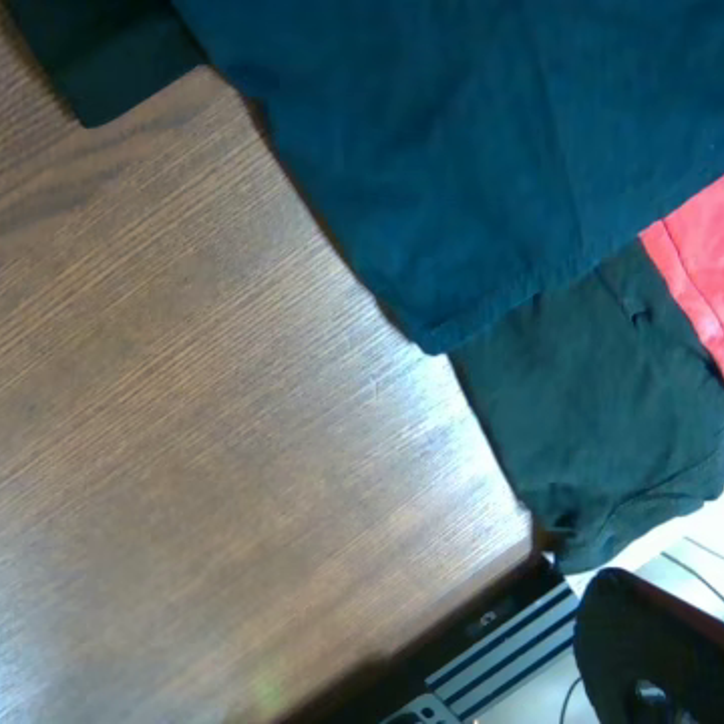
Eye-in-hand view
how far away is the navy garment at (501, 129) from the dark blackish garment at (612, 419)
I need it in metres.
The segment joining the dark blackish garment at (612, 419) and the navy garment at (501, 129) has a length of 0.172 metres.
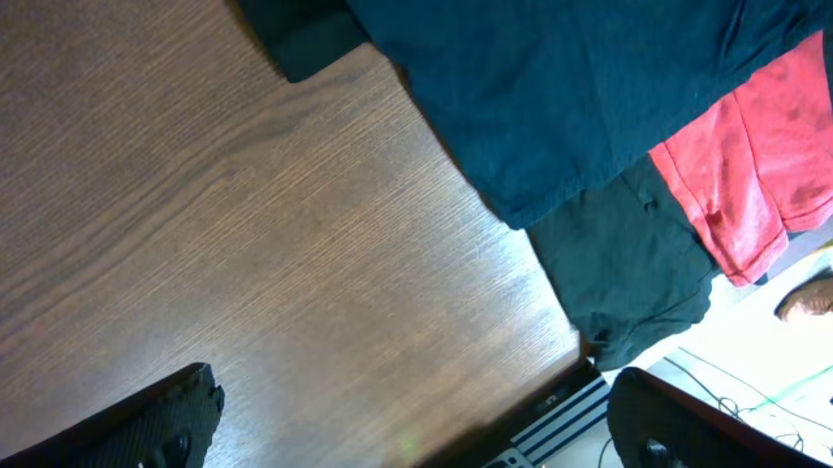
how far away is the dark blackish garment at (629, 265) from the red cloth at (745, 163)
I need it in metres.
The segment joining the red cloth at (745, 163) and the dark blackish garment at (629, 265) has a length of 0.112 metres.
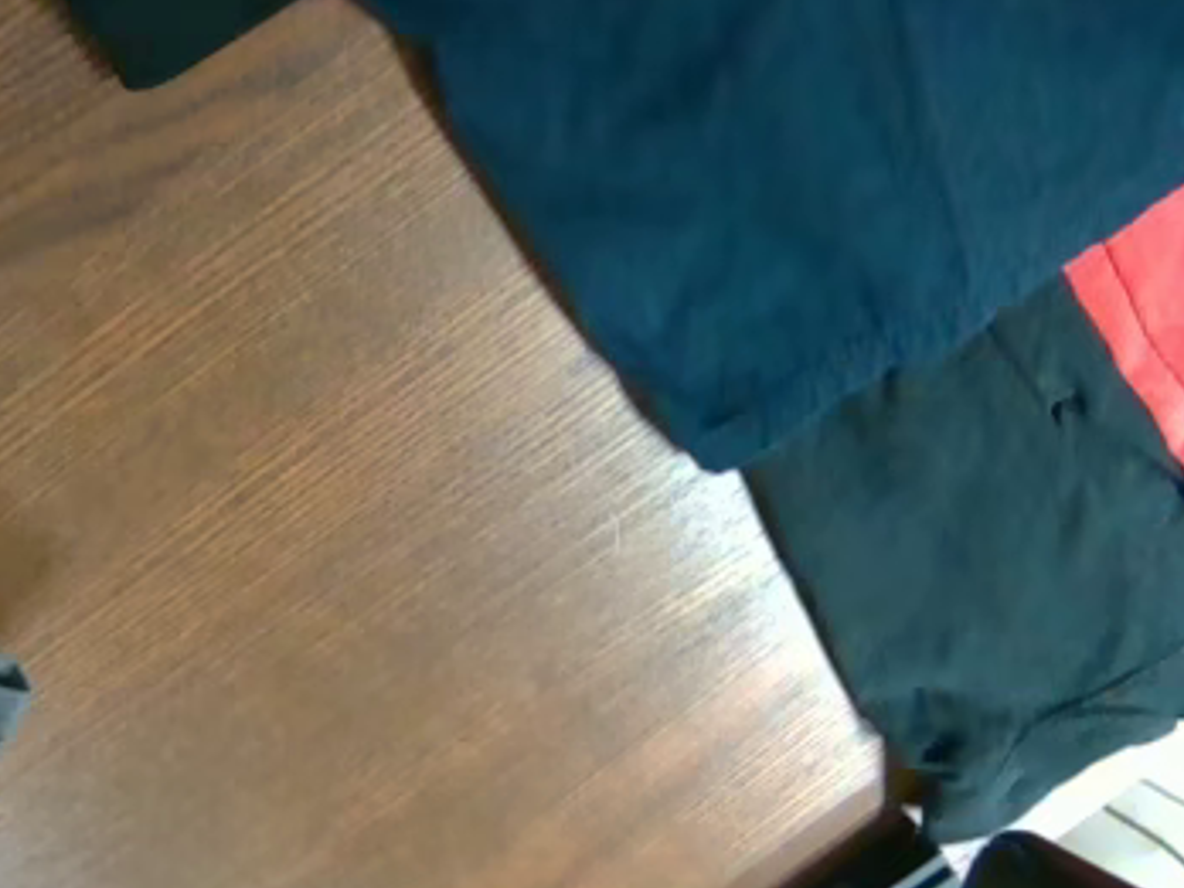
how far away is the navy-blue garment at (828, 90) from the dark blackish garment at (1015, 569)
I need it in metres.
The segment joining the dark blackish garment at (1015, 569) and the navy-blue garment at (828, 90) has a length of 0.168 metres.
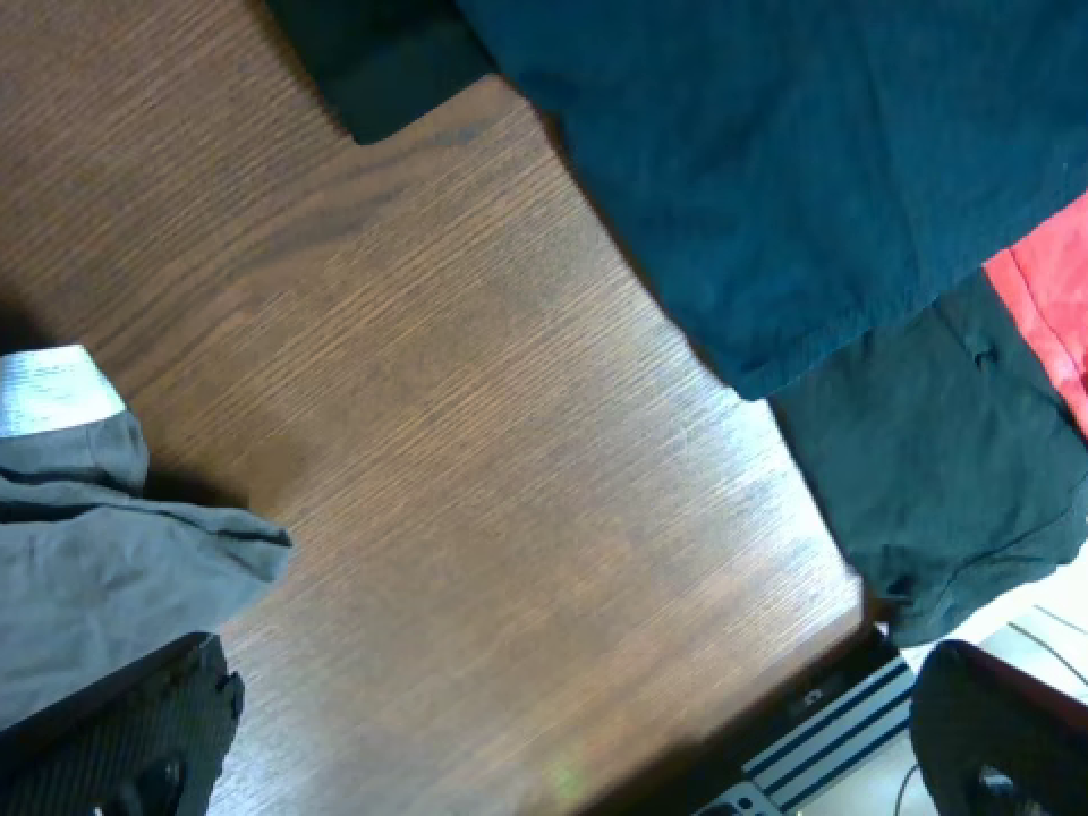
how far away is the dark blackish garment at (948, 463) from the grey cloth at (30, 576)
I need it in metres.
The segment joining the grey cloth at (30, 576) and the dark blackish garment at (948, 463) has a length of 0.375 metres.
